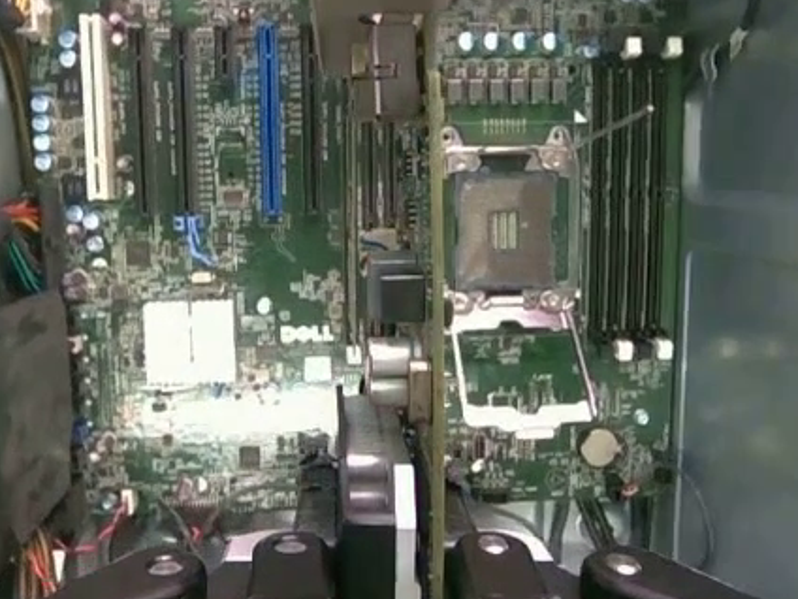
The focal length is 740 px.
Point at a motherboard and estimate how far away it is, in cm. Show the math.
Pixel: (202, 151)
Opposite edges: (65, 230), (675, 189)
Size in pixels = sqrt((675 - 65)^2 + (230 - 189)^2) = 611 px
True size: about 30.1 cm
Depth = focal length * true size / size in pixels = 740 * 30.1 / 611 = 36.5 cm
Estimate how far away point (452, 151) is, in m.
0.364
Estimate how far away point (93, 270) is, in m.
0.364
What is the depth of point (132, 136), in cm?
35.7
